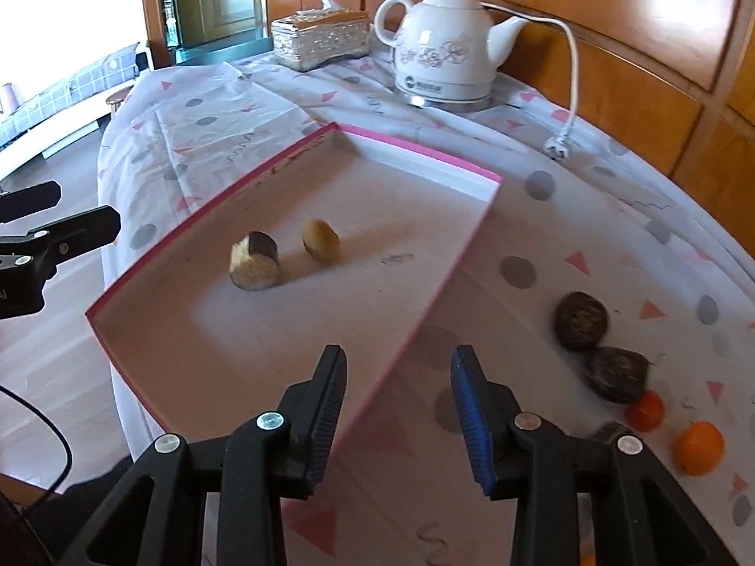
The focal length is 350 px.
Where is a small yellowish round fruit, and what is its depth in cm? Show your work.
Position in the image: (321, 240)
Endpoints: (305, 223), (338, 260)
Span in the image = √((338 - 305)² + (260 - 223)²) = 50 px
Actual span ≈ 3.7 cm
Distance = focal length × actual span / span in the image = 350 × 3.7 / 50 = 25.9 cm
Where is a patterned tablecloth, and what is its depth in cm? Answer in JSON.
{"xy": [578, 215], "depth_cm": 31.1}
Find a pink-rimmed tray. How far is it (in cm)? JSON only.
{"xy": [417, 150], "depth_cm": 32.3}
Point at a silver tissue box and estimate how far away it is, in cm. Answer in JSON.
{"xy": [323, 37], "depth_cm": 54.5}
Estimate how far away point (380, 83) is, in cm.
51.8
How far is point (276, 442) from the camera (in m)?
0.070
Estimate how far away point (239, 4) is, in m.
3.018
